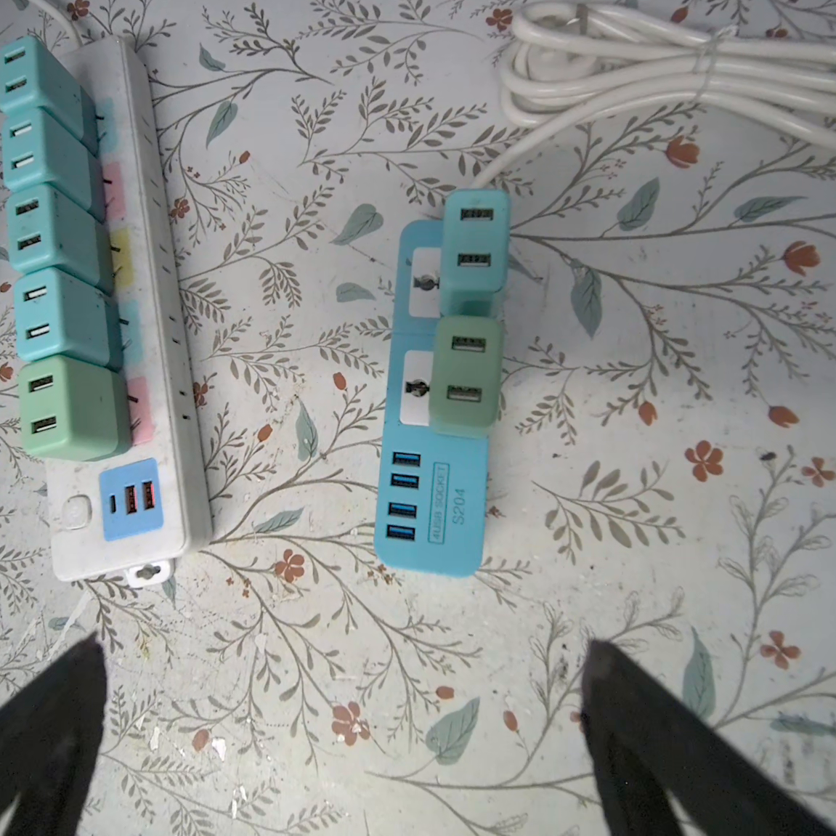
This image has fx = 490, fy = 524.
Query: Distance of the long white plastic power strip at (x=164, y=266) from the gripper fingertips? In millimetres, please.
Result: 249 mm
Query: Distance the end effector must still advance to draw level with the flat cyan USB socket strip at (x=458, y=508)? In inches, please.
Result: 4.4 in
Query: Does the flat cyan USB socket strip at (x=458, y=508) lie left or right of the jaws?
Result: right
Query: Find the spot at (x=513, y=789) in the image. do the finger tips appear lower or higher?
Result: higher
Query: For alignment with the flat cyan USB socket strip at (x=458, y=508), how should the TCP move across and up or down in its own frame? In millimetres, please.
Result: right by 53 mm; down by 57 mm
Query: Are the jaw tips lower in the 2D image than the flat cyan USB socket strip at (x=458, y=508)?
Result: yes
